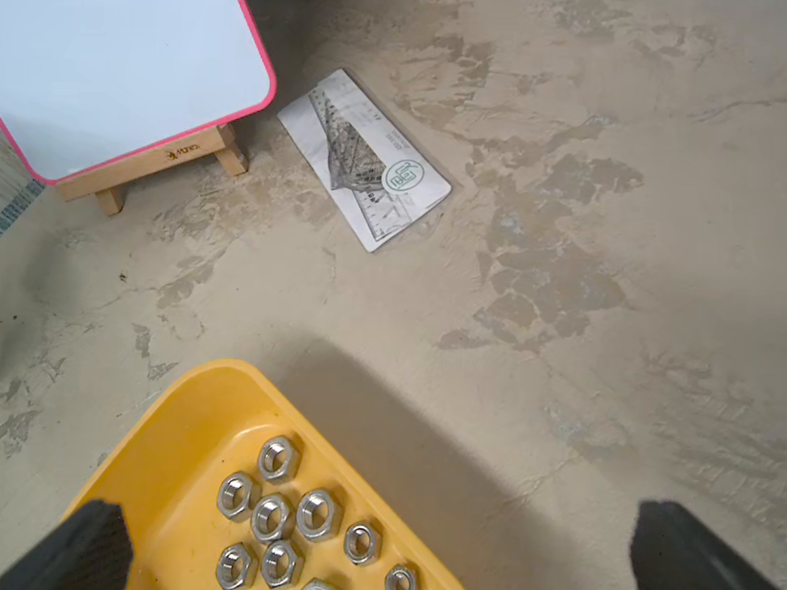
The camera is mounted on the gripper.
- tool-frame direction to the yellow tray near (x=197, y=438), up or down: down
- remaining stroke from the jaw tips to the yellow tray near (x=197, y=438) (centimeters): 20
